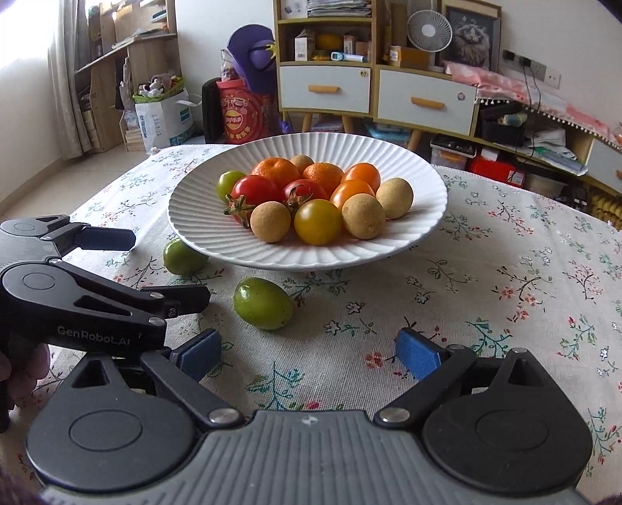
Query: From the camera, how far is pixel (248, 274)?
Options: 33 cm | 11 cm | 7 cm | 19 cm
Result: 19 cm
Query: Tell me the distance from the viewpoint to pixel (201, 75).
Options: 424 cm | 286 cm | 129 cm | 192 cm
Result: 129 cm
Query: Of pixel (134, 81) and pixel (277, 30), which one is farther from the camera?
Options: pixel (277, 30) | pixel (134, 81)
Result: pixel (134, 81)
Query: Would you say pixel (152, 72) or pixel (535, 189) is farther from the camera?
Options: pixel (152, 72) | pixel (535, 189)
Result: pixel (152, 72)
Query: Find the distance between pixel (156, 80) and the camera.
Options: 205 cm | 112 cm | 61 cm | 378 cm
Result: 112 cm
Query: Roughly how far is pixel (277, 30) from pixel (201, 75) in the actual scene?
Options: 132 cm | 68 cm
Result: 68 cm
